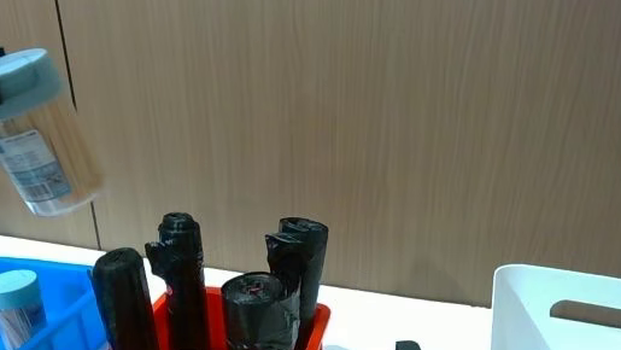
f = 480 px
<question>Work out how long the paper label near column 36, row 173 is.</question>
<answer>I'd say 3.8 centimeters.</answer>
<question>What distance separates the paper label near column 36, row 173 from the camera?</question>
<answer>It's roughly 25.3 centimeters from the lens.</answer>
